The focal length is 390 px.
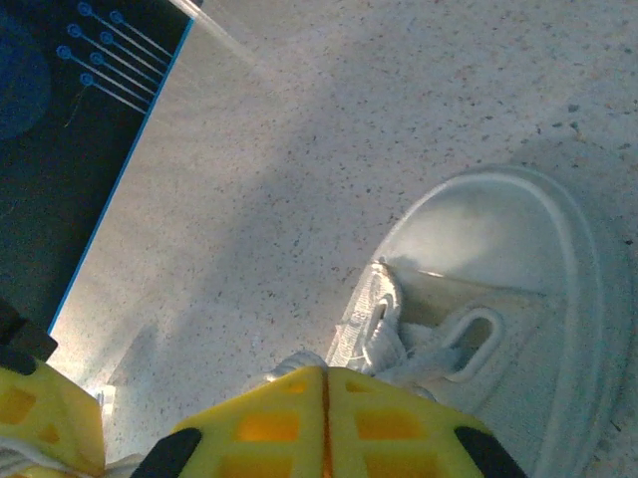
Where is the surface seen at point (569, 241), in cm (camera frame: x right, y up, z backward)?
(7.2, 0.0, -11.2)

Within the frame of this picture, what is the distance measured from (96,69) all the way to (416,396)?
2.367ft

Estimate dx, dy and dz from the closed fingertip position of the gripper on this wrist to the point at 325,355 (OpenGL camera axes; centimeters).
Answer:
(0.1, -2.8, -12.5)

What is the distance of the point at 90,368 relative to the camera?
1.431 ft

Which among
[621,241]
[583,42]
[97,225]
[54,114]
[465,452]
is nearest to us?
[465,452]

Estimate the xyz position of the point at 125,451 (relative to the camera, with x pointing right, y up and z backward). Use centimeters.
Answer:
(-16.5, -17.6, -32.6)

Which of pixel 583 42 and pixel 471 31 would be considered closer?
pixel 583 42

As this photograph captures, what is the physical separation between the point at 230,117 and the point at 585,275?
0.37 m

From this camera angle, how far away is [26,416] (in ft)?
0.38

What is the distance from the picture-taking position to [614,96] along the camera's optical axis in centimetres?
16.1

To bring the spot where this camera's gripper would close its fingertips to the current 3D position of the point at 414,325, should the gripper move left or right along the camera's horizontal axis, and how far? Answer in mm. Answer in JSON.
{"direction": "right", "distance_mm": 30}

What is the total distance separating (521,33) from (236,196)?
0.24 meters

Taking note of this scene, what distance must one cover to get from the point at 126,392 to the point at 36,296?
384 millimetres

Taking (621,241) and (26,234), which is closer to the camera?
(621,241)

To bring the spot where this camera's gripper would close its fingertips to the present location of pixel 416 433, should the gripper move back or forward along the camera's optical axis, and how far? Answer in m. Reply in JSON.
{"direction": "back", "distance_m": 0.027}

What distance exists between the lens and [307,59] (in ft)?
1.12

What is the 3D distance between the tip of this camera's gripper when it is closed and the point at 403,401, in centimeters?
2.6

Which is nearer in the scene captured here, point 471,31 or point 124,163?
point 471,31

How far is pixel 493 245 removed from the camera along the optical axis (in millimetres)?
122

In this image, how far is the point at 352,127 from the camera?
26.9 centimetres

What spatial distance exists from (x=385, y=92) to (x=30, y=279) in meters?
0.63

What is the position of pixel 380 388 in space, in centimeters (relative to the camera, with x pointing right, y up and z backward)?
(1.2, -2.9, -7.8)

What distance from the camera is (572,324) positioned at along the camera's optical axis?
0.11 m

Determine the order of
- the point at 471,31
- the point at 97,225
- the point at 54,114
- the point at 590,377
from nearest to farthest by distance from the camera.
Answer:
the point at 590,377 < the point at 471,31 < the point at 54,114 < the point at 97,225

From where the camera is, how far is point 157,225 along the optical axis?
0.44 meters

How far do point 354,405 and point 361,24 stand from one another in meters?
0.31

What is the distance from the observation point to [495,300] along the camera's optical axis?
0.12 metres
